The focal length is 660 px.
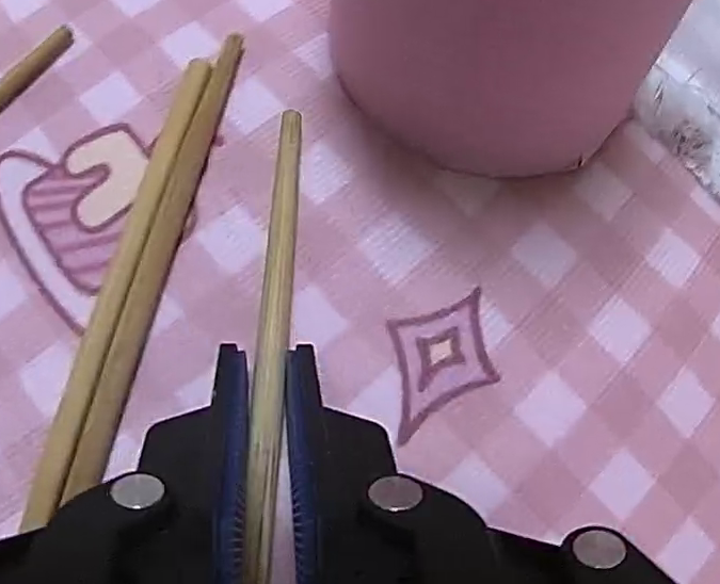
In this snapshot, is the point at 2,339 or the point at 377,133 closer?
the point at 2,339

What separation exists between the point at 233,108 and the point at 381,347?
66 millimetres

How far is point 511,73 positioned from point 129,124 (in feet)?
0.290

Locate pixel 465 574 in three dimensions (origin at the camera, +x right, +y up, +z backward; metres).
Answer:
(0.013, -0.033, -0.072)

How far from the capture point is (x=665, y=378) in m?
0.138

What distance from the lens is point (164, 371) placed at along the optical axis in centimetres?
12.9

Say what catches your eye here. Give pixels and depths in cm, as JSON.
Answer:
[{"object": "checked cloth", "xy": [582, 313], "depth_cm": 14.1}]

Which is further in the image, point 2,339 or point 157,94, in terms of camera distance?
point 157,94

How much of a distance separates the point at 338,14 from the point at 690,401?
0.119m

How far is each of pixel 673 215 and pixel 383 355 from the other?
8.2 centimetres

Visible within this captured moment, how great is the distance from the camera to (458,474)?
0.128 metres

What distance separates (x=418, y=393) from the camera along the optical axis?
0.435 ft

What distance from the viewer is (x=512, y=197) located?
14.9 centimetres

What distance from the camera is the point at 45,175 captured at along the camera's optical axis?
0.139 metres

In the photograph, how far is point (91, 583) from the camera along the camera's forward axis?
6.5cm

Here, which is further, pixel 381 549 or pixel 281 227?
pixel 281 227

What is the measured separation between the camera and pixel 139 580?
7.1 centimetres

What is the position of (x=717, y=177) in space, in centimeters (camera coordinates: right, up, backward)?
(9.6, 2.7, -15.5)
